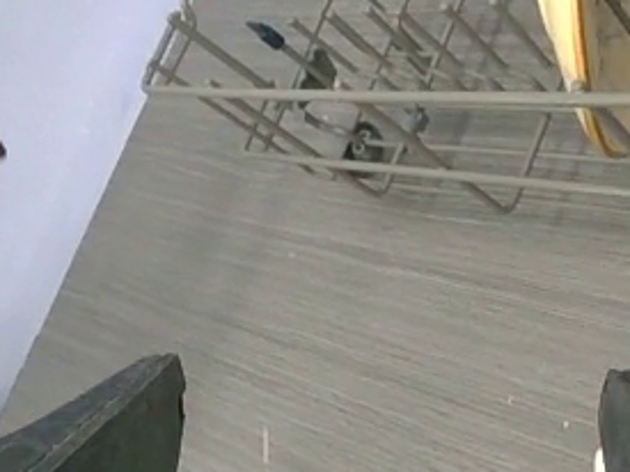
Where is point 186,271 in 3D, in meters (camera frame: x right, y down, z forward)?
(-0.091, 0.026, 0.658)

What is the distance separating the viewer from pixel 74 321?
2.426ft

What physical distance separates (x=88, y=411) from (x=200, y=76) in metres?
0.654

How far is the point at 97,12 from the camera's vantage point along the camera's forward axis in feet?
2.763

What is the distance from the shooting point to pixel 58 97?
2.735ft

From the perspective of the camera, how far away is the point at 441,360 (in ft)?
1.538

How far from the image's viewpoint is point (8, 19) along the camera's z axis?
794mm

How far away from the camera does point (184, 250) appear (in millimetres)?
670

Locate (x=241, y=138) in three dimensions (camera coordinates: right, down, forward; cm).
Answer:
(-5.3, -7.1, 67.8)

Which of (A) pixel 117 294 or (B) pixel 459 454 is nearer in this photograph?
(B) pixel 459 454

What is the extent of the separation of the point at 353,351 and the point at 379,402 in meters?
0.039

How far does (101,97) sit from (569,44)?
0.650 m

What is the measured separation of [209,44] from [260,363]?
0.659ft

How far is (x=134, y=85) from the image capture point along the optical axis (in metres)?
0.877

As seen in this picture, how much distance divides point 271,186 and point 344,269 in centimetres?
10.9

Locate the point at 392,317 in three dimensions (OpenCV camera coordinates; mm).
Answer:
(45, 46, 504)

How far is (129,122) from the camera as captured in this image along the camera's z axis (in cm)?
88.1

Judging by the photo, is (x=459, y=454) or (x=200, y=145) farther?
(x=200, y=145)

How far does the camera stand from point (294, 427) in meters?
0.524

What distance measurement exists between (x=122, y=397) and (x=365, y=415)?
1.233 feet
